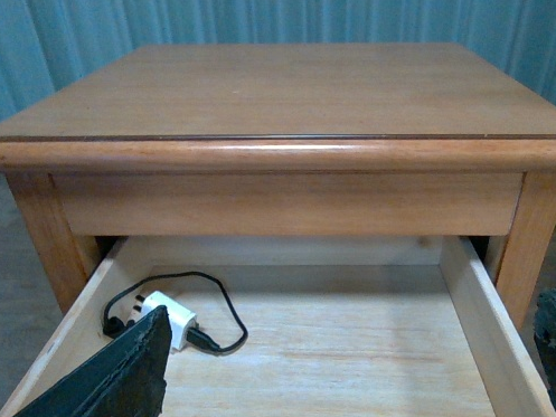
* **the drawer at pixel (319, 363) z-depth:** 15.1 in
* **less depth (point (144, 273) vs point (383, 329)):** point (383, 329)
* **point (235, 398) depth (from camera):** 14.2 in
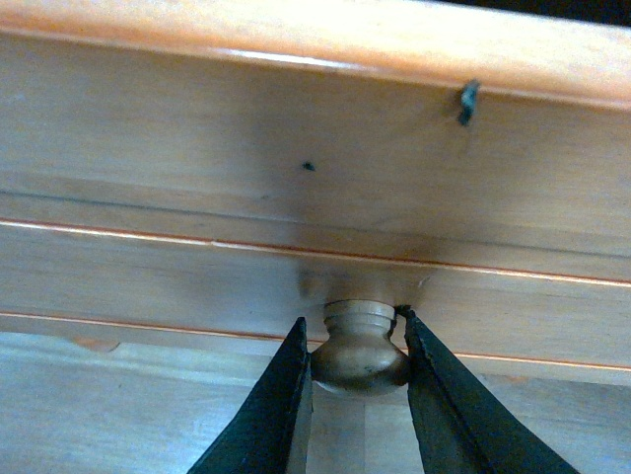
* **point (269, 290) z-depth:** 3.6 in
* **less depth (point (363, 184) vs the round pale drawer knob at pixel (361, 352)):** point (363, 184)
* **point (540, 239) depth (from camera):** 2.5 in
